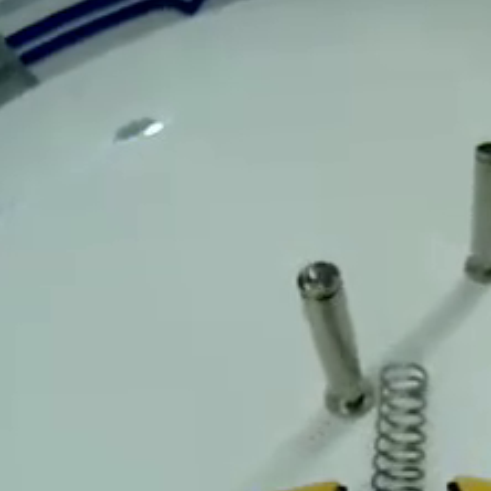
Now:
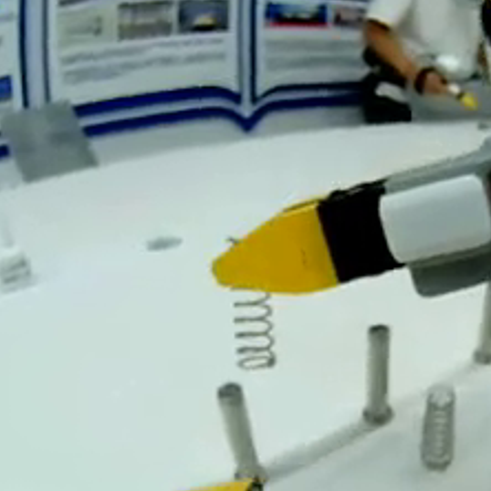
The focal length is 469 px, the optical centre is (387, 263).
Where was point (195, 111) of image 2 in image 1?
[133, 7]
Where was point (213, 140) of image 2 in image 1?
[160, 26]
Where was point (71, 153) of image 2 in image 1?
[12, 85]
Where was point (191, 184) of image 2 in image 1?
[150, 65]
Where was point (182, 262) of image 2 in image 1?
[164, 142]
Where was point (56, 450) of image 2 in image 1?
[64, 428]
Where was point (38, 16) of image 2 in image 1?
out of view
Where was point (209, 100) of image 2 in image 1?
out of view
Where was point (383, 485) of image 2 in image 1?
out of view
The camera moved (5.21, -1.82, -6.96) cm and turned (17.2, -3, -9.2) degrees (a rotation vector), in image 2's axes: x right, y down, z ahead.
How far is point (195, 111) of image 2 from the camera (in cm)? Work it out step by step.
In image 1: (133, 7)
Lens distortion: too large to triangulate
Depth: about 205.4 cm
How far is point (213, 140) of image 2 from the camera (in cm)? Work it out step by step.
In image 1: (160, 26)
Lens distortion: too large to triangulate
Depth: about 217.8 cm
